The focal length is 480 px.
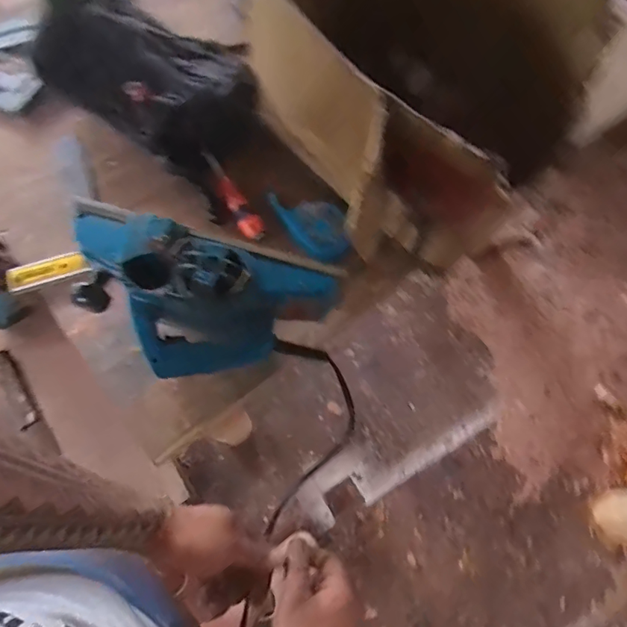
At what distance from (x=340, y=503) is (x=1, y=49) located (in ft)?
4.39

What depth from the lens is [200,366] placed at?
0.59 meters

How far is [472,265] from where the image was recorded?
1659mm

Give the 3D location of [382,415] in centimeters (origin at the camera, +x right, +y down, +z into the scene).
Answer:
(21.6, 31.9, 149.7)

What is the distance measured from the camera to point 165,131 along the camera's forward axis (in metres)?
0.77

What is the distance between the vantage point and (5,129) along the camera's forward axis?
81.0 centimetres

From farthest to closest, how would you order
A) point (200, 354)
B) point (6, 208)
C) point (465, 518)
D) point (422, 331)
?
point (422, 331) → point (465, 518) → point (6, 208) → point (200, 354)

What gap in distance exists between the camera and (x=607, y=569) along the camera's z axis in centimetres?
136.4

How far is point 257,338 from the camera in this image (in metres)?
0.60

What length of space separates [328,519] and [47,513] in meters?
1.08

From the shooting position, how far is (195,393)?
2.162 feet

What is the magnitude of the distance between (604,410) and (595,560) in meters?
0.44

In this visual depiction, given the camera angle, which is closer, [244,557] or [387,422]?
[244,557]

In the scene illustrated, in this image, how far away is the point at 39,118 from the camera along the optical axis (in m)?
0.81

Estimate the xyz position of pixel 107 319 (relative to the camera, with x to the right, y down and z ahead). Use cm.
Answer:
(-31.2, 1.0, 72.2)

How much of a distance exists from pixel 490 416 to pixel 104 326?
3.976ft

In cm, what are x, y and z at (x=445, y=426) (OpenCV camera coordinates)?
(40.9, 34.9, 147.6)

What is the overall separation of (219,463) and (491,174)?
1.21 meters

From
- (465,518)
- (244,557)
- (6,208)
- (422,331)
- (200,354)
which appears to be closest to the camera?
(244,557)

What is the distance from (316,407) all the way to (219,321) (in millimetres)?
949

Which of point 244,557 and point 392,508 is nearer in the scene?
point 244,557

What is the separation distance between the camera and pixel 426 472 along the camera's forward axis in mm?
1491

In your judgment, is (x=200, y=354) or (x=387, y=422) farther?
(x=387, y=422)
